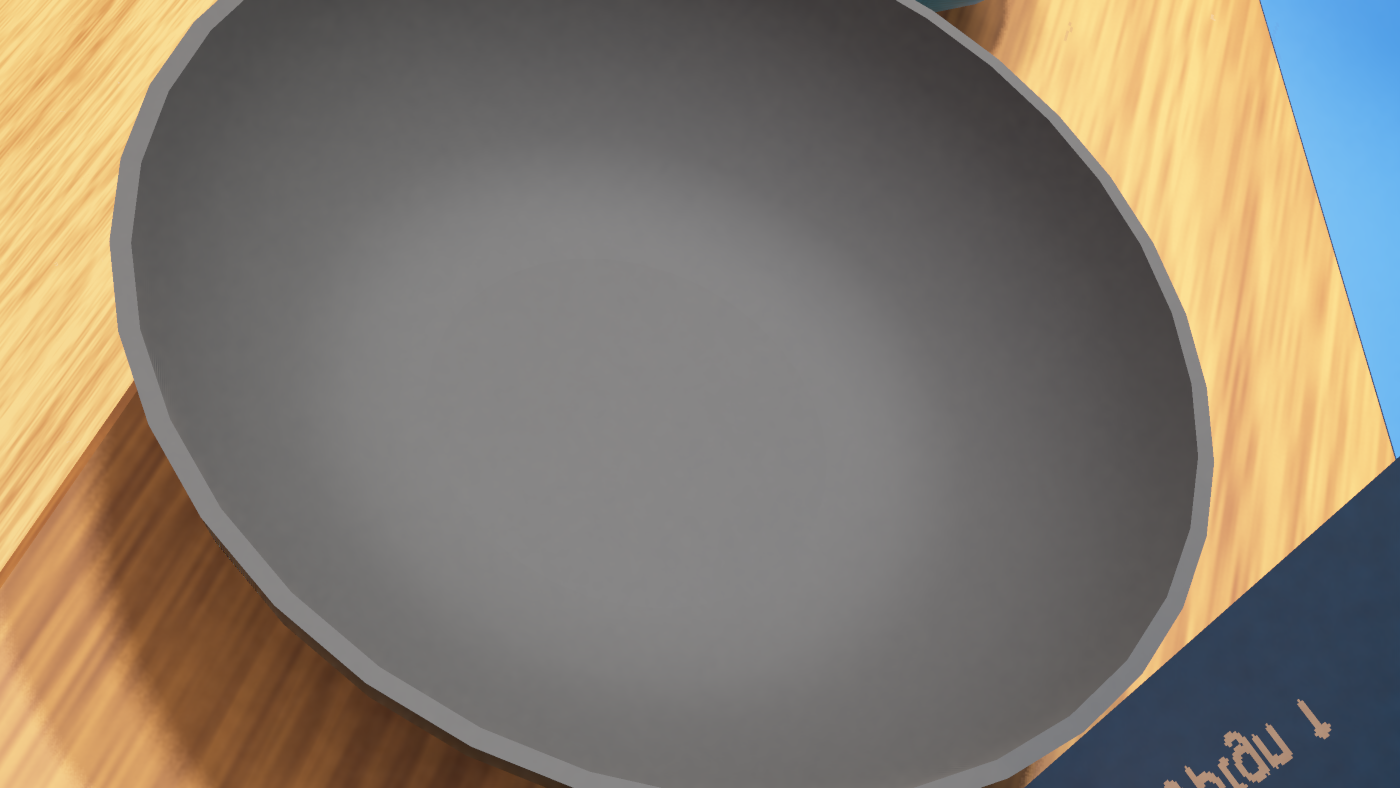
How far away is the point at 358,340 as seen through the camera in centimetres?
31.7

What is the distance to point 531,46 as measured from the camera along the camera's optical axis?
347 millimetres

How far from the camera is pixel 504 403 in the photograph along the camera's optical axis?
32.0cm

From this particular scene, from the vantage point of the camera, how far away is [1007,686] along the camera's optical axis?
29.2 centimetres

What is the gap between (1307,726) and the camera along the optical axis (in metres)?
0.210

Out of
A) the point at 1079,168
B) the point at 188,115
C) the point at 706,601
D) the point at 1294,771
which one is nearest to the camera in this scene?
the point at 1294,771

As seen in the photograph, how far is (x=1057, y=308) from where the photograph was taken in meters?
0.342

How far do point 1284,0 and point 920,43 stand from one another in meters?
0.166

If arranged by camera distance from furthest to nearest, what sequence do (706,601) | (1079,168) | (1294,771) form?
(1079,168)
(706,601)
(1294,771)

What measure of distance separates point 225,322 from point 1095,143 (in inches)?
8.36

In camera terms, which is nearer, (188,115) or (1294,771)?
(1294,771)

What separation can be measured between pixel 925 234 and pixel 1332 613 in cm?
16.6

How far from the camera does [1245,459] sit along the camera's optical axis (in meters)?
0.375

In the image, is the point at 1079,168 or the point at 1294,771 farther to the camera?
the point at 1079,168

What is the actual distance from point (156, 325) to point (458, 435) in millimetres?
61

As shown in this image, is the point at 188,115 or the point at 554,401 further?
the point at 554,401

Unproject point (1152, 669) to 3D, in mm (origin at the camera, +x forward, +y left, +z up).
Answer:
(337, -83, -51)

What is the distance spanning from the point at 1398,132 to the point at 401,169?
26.0 centimetres

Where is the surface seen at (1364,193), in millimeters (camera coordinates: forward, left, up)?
(437, -158, 48)

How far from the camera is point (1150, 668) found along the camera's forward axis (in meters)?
0.337

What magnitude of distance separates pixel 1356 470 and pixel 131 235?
252mm

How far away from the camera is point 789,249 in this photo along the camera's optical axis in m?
0.358

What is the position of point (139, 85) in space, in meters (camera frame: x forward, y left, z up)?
(1.180, 0.360, 0.198)
